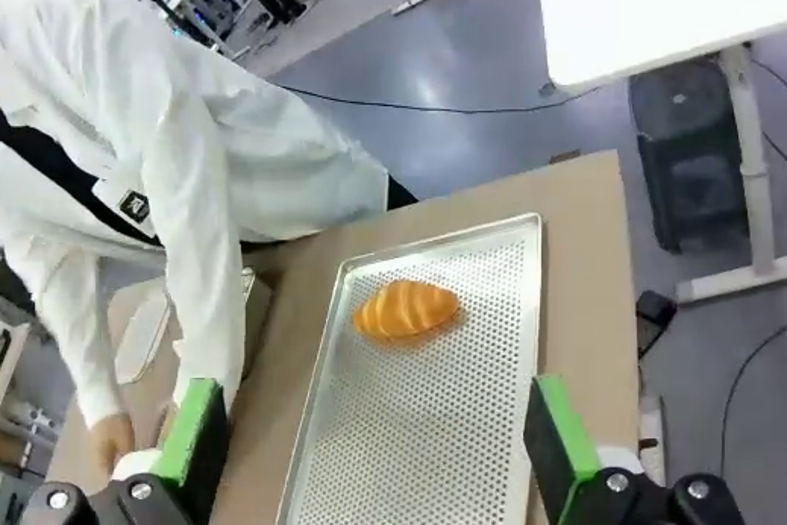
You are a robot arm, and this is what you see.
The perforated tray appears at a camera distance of 54.1 cm.
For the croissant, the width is 6.4 cm.
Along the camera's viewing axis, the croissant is 62.7 cm out.
